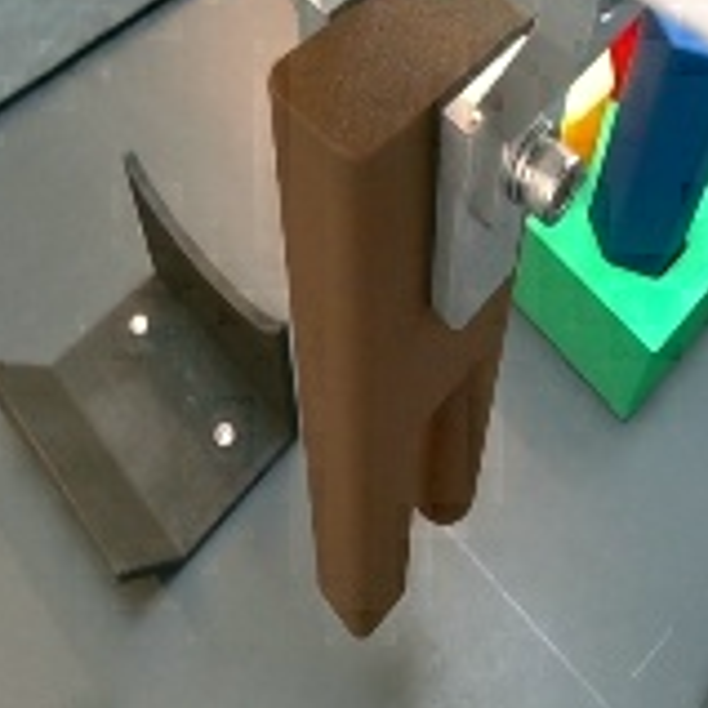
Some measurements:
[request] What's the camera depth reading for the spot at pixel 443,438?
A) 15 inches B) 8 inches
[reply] B
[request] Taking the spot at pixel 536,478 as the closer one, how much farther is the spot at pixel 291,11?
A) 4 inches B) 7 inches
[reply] B
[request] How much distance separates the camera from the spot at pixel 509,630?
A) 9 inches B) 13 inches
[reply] B
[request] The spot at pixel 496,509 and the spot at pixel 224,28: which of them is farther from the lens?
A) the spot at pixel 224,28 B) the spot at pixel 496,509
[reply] A
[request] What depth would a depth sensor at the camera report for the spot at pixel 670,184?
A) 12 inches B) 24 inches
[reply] A
